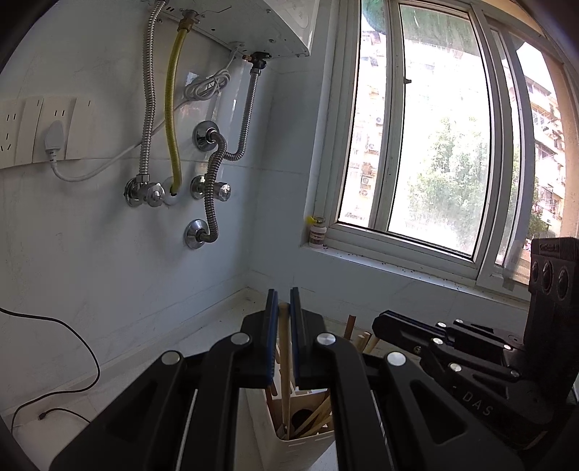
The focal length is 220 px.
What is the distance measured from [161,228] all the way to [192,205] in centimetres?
8.4

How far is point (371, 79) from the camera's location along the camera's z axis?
495 millimetres

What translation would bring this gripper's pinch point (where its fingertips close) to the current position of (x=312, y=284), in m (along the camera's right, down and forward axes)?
(0.070, 0.075, 0.463)

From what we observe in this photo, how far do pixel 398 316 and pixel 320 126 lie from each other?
529 millimetres

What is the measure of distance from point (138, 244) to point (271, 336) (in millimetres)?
352

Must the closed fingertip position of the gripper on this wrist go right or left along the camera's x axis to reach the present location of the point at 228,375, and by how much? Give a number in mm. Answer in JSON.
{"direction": "left", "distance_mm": 18}

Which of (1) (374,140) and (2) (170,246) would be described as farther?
(1) (374,140)

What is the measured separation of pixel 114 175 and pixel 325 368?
360 millimetres

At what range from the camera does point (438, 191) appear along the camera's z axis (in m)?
0.50

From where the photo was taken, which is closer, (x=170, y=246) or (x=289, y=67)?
(x=170, y=246)

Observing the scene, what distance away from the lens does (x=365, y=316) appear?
54.0 centimetres

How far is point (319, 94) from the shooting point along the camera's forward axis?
47.9 centimetres

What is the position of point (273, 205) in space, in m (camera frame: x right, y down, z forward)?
(-0.037, -0.103, 0.602)

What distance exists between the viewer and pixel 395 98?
0.48 meters

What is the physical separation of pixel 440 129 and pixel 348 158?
0.30 m

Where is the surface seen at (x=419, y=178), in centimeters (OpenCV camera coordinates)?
(37.0, -18.1, 52.3)

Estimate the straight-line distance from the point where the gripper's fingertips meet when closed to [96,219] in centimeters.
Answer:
31.3

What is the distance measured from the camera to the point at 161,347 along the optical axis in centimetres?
39.7

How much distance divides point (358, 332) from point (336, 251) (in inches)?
8.94

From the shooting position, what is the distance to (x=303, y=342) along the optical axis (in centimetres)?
7.8

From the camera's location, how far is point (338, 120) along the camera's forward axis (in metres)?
0.54

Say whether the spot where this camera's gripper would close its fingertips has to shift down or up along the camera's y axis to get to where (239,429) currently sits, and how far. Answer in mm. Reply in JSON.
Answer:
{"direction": "down", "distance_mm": 276}

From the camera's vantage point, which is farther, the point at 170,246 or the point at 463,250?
the point at 463,250

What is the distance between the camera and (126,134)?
0.24 meters

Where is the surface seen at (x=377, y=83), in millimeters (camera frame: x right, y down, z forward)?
(271, -474, 491)
